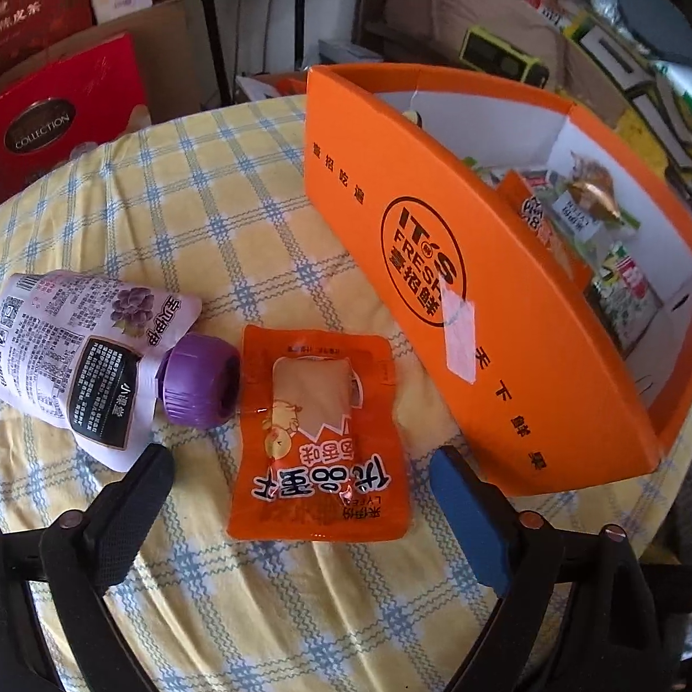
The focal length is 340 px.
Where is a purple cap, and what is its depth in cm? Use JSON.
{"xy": [197, 376], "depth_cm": 10.1}
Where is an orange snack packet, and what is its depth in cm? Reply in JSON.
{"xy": [323, 471], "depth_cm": 10.5}
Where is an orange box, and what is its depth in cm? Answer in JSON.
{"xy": [553, 411], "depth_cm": 6.7}
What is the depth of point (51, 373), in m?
0.10
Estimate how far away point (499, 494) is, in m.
0.08
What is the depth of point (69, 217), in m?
0.16
